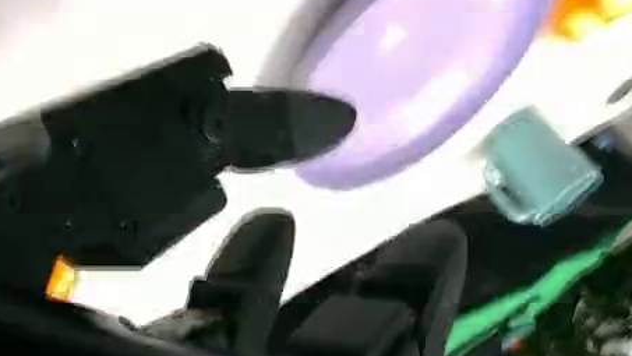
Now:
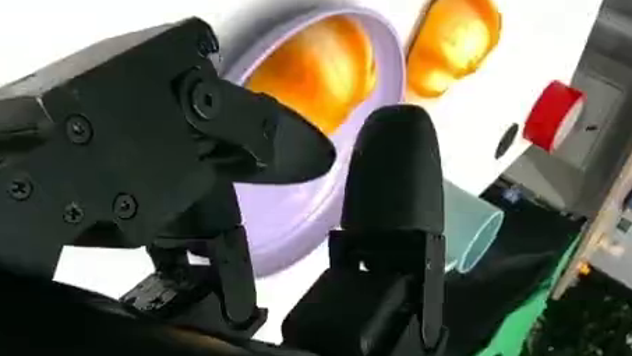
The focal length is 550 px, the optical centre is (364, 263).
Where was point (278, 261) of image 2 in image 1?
[360, 180]
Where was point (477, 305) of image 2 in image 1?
[533, 245]
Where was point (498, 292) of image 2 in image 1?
[558, 237]
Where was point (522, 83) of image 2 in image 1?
out of view
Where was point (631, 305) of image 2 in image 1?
out of view
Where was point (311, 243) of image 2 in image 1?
[398, 168]
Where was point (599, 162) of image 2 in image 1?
out of view
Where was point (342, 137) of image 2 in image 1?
[460, 65]
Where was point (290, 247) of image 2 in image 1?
[376, 168]
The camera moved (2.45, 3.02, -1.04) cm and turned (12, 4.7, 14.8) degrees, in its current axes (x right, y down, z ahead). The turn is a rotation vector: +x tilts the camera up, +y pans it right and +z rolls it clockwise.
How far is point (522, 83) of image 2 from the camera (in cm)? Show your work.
Same point in image 1: out of view, so can't triangulate
Depth: about 68.4 cm
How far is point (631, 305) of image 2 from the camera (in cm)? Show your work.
Same point in image 1: out of view, so can't triangulate
Depth: about 393.6 cm
